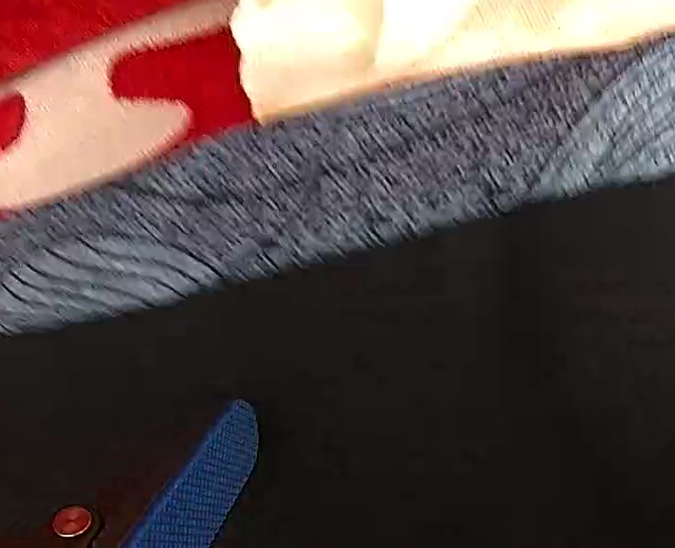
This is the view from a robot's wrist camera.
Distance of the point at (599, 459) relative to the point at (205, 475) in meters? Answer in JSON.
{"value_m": 0.079}

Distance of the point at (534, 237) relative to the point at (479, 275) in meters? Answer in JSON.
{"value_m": 0.016}

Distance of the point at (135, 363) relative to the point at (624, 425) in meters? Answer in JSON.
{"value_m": 0.128}

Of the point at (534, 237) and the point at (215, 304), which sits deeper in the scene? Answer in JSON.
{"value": "point at (215, 304)"}

